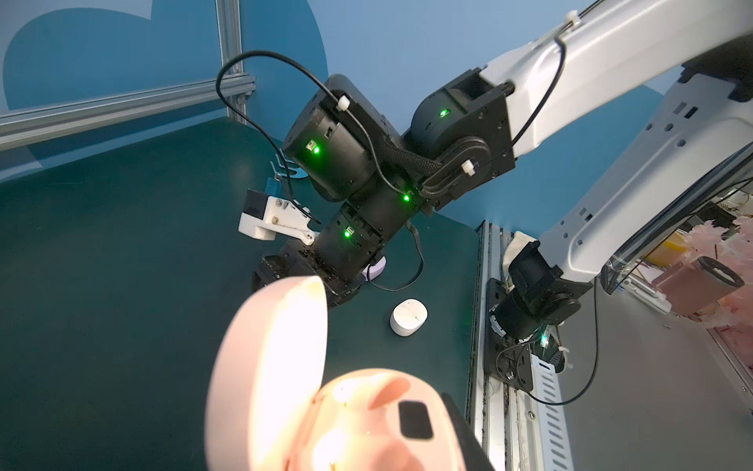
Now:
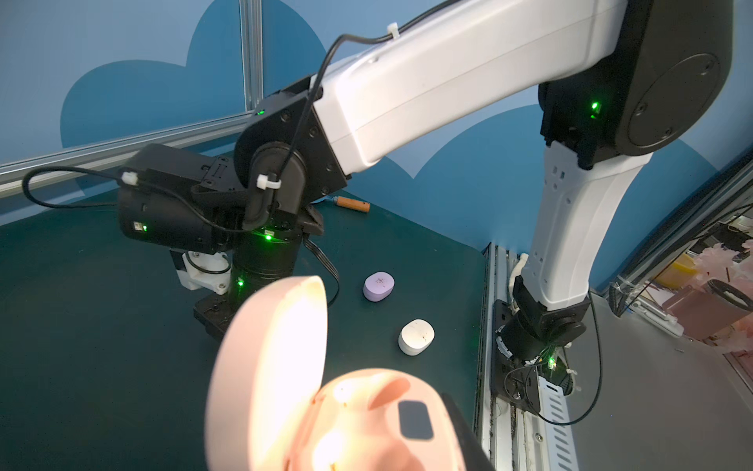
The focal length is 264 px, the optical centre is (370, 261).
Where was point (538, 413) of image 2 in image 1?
[530, 392]
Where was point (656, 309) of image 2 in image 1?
[646, 286]
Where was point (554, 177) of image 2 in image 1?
moved
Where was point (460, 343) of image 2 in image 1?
[453, 323]
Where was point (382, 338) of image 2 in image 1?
[373, 319]
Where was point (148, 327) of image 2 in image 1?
[119, 310]
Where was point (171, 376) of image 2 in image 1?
[146, 362]
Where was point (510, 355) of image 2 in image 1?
[503, 333]
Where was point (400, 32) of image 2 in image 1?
moved
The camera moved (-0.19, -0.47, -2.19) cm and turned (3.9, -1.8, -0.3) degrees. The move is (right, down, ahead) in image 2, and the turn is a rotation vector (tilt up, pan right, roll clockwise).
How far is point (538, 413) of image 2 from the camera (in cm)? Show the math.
Same point in image 1: (530, 392)
Lens distortion: small, but non-square pixels can throw off triangulation
Depth ≈ 37.4 cm
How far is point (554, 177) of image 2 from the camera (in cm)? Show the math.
Same point in image 1: it moved, so can't triangulate
Depth ≈ 25.7 cm
